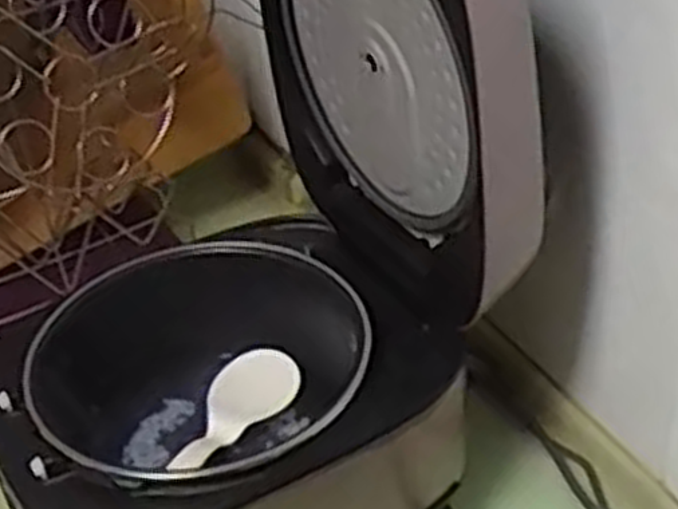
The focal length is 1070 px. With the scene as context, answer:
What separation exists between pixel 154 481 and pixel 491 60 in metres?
0.323

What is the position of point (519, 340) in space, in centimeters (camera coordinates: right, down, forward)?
(14.0, 6.8, 84.4)

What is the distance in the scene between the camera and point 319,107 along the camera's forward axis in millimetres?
809

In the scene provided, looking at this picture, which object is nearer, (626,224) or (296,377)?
(626,224)

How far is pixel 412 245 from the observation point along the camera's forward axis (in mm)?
754

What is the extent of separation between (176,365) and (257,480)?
0.282m

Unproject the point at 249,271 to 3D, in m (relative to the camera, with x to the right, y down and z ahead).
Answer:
(-0.079, 0.015, 0.942)

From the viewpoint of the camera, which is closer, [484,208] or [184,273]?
[484,208]

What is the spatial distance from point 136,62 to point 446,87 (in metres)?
0.376

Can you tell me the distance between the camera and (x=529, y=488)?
847 mm

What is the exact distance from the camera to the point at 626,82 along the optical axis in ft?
2.237

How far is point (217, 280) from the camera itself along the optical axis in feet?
2.937

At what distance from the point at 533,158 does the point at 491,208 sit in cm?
3.9

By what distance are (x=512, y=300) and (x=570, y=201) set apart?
98 mm

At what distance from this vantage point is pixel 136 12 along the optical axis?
35.86 inches

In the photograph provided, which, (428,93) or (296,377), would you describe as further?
(296,377)

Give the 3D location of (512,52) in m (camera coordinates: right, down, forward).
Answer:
(0.093, -0.109, 0.584)

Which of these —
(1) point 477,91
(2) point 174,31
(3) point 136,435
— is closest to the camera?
(1) point 477,91

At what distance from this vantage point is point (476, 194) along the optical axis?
0.634 meters

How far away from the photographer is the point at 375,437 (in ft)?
2.235

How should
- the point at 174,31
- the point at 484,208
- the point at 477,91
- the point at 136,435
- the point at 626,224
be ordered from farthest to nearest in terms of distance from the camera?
the point at 174,31 > the point at 136,435 > the point at 626,224 > the point at 484,208 > the point at 477,91

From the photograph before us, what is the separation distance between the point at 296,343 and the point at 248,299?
80 mm

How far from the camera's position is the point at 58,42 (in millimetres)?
901
